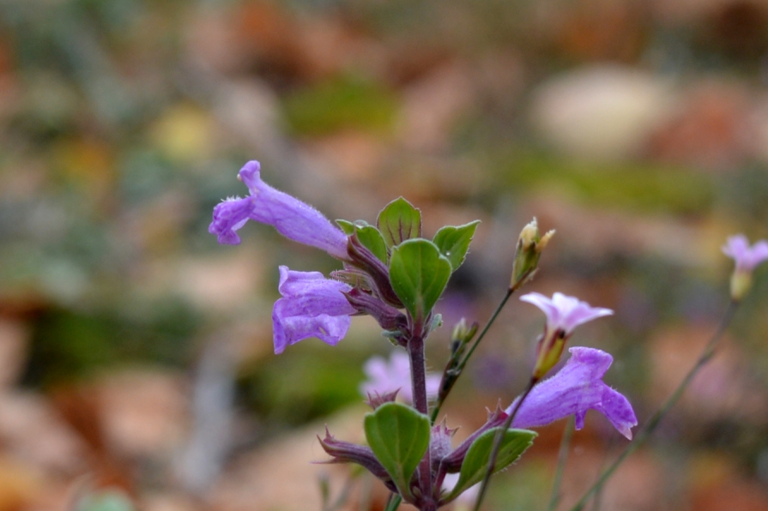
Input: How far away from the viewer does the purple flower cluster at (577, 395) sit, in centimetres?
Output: about 14.5 cm
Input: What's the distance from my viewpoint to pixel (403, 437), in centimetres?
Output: about 13.4 cm
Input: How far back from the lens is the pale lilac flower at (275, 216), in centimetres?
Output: about 15.1 cm
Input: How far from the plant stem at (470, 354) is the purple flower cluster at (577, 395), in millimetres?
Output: about 13 mm
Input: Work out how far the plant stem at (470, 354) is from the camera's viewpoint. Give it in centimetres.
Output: about 14.3 cm
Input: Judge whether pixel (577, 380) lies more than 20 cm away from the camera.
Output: no
